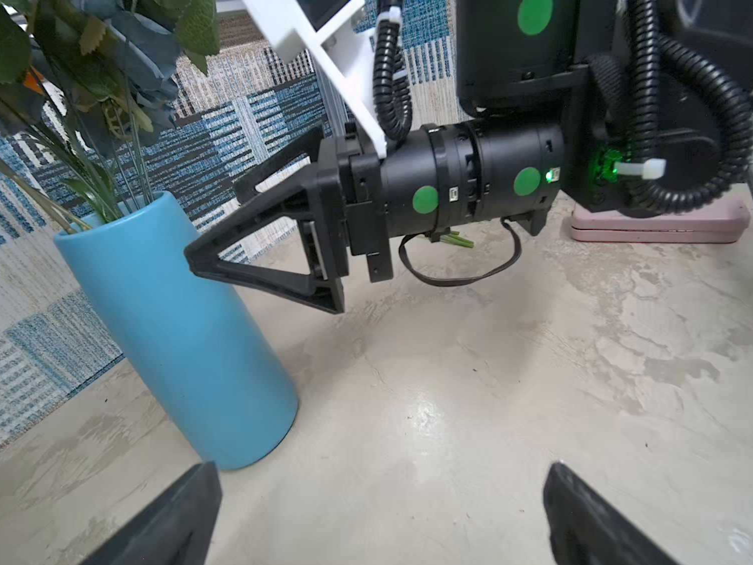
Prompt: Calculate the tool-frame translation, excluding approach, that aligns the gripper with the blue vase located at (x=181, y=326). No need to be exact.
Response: You'd move 0.13 m left and 0.04 m down.

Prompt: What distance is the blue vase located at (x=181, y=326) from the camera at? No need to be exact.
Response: It's 0.24 m away.

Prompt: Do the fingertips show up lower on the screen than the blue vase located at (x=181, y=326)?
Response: Yes.

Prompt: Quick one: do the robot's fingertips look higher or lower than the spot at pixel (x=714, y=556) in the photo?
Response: In the photo, the robot's fingertips appear higher than the spot at pixel (x=714, y=556).

